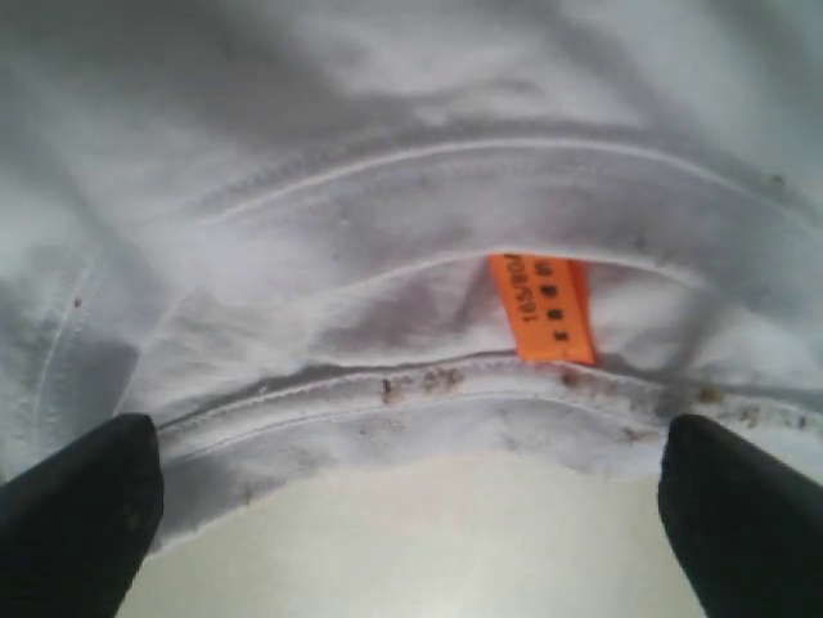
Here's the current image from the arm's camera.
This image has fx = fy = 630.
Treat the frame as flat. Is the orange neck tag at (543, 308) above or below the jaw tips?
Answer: above
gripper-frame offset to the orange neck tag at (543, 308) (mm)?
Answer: right by 24, up by 28, forward by 8
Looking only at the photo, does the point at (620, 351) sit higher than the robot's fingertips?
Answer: yes
